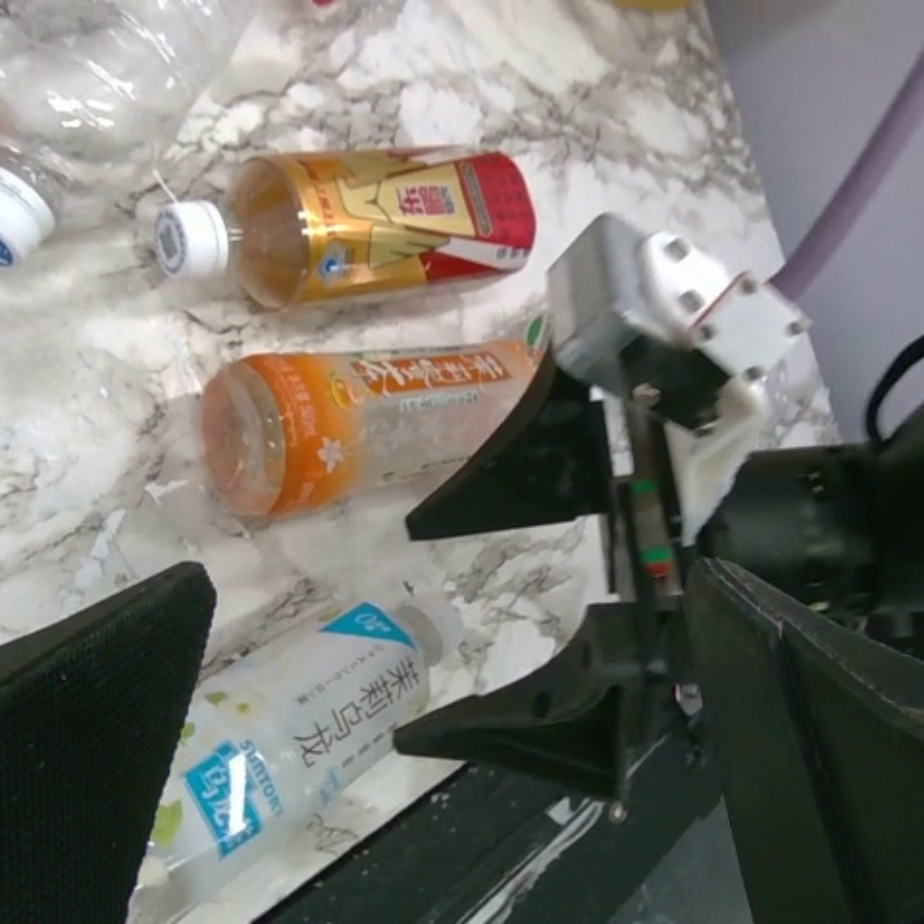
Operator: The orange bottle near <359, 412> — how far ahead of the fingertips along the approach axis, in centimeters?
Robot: 15.0
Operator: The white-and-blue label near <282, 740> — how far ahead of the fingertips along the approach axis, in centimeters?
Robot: 3.3
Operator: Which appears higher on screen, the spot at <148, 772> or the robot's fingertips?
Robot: the robot's fingertips
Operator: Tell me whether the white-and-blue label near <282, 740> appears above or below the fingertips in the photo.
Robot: below
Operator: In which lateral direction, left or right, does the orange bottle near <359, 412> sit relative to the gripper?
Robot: left
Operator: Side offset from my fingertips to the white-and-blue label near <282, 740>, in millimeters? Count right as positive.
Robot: -64
